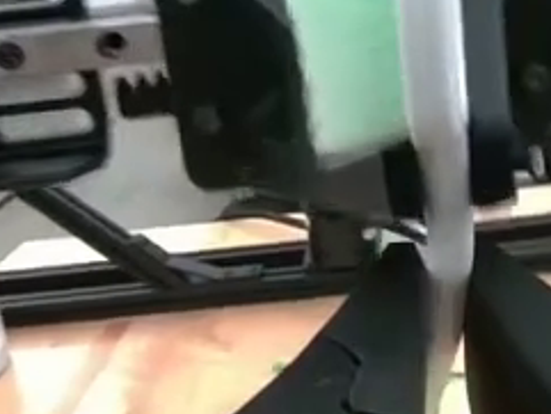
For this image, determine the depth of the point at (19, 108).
167 millimetres

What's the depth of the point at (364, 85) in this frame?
88 millimetres

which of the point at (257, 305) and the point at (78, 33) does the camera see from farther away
The point at (257, 305)

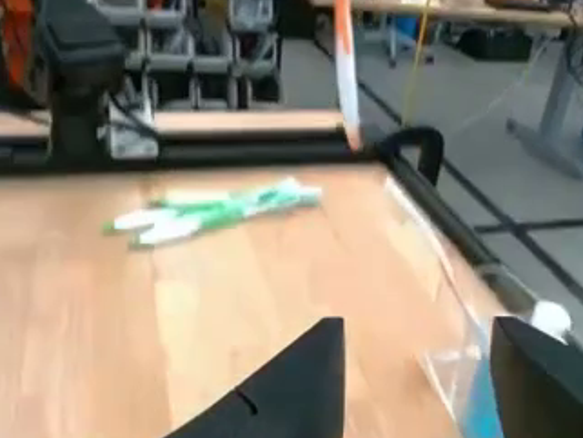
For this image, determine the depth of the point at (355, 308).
506 millimetres

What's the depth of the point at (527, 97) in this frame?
3773 millimetres

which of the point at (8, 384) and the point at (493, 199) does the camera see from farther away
The point at (493, 199)

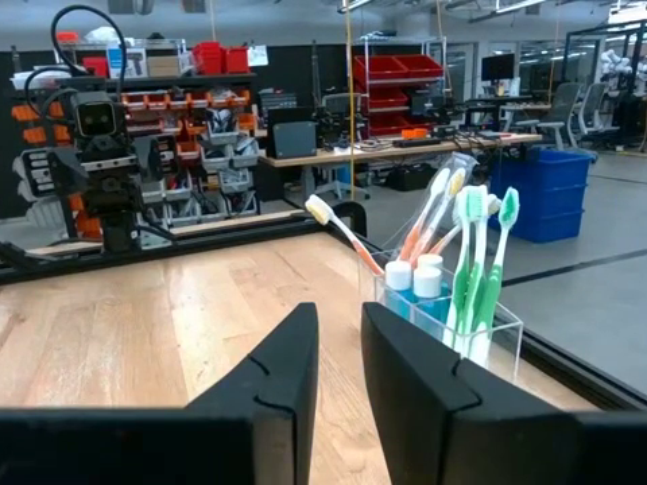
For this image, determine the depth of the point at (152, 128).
2236 millimetres

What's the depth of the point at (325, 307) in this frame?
535 millimetres

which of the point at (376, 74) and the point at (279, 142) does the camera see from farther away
The point at (376, 74)

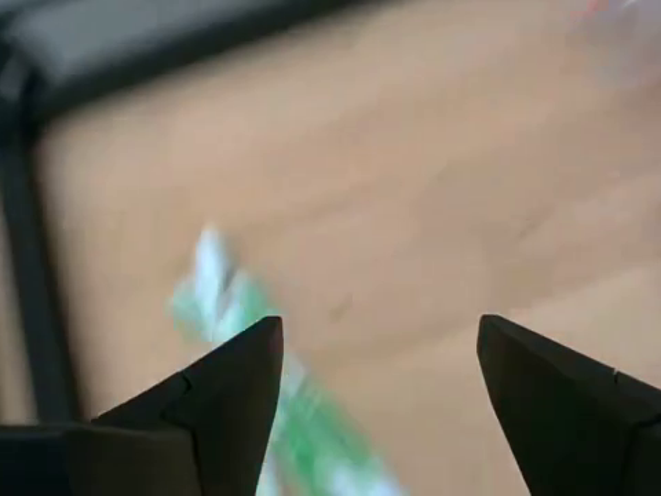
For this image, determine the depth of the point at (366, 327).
234 millimetres

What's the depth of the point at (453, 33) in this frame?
269 millimetres

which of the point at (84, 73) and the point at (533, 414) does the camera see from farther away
The point at (84, 73)

